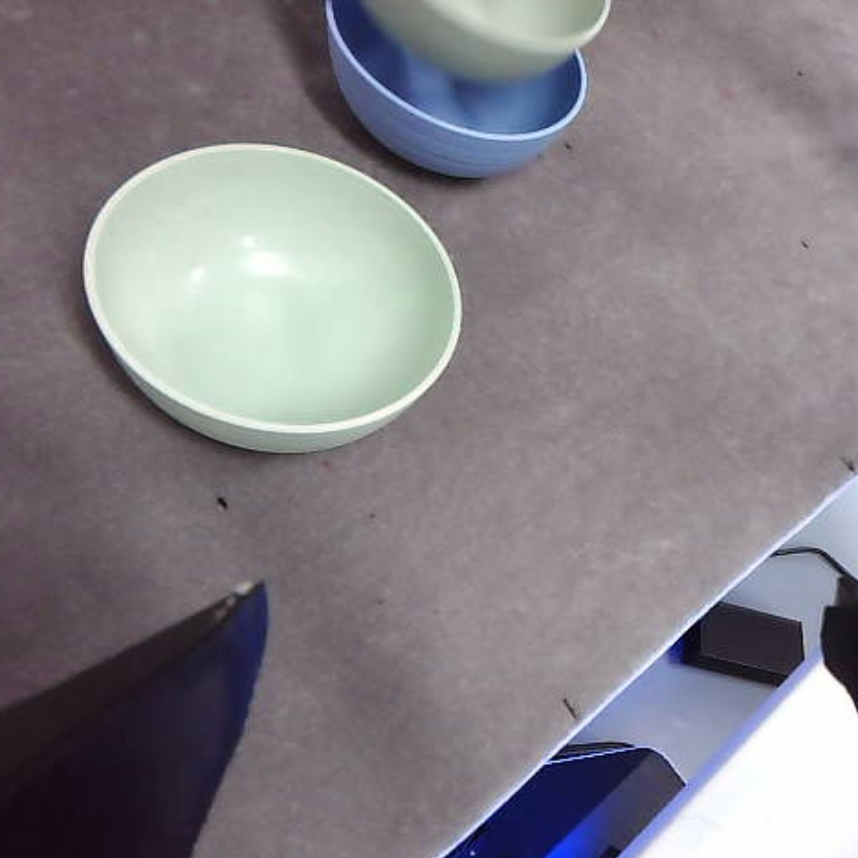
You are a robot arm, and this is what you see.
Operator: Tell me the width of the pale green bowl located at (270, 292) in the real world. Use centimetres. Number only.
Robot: 13.4
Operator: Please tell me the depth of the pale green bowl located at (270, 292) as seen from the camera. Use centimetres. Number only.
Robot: 37.2
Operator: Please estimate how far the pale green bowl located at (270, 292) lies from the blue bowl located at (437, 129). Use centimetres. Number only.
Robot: 11.3
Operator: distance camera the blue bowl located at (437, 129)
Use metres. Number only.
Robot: 0.402
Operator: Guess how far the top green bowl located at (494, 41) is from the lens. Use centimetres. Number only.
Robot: 40.2
